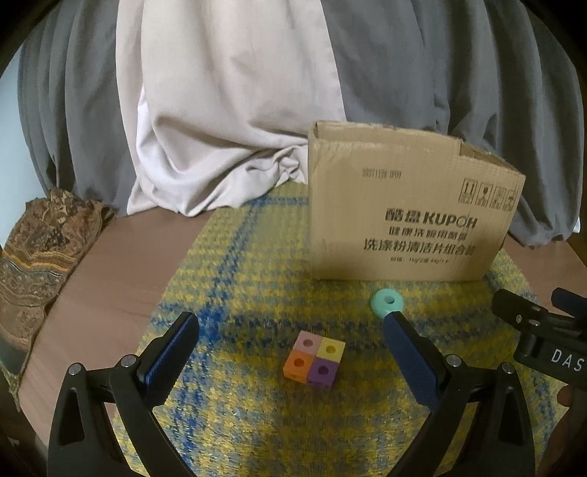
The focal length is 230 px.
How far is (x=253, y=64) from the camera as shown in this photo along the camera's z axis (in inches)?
11.63

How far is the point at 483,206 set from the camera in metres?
0.157

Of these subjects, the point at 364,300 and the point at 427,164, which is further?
the point at 364,300

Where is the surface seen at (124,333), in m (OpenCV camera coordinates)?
(-0.202, 0.102, 0.204)

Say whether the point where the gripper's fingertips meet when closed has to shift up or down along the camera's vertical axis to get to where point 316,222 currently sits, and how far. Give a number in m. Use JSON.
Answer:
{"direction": "up", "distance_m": 0.059}

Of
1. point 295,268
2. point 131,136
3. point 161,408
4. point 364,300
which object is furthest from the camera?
point 131,136

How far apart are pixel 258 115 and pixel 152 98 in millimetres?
204

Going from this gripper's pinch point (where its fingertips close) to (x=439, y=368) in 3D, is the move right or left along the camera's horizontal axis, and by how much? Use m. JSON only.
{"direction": "right", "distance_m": 0.053}

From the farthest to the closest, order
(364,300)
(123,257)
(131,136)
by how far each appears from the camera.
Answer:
1. (131,136)
2. (123,257)
3. (364,300)

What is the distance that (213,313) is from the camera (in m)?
0.225

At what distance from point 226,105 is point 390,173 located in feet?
1.057

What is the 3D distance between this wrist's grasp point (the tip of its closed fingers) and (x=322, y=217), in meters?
0.096

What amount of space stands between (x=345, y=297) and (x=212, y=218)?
0.271 metres

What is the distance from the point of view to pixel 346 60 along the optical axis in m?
0.318

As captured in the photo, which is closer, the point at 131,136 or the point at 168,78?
the point at 168,78

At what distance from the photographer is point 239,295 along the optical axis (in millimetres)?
244

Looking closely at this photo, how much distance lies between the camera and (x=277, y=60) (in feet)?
0.935

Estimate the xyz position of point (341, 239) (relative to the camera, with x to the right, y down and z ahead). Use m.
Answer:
(0.048, -0.009, 0.211)

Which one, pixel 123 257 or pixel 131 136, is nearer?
pixel 123 257

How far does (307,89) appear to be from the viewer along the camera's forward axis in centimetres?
32.9

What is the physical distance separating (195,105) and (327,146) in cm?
26.7

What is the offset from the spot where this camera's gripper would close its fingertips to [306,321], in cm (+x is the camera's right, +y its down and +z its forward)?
(1.5, 3.6, 8.1)

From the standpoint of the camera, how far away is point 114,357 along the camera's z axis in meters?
0.177

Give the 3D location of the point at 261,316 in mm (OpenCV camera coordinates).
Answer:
(-30, 68, 220)

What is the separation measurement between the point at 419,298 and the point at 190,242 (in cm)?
33.2

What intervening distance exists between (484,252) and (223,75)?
0.485m

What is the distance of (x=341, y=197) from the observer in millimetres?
183
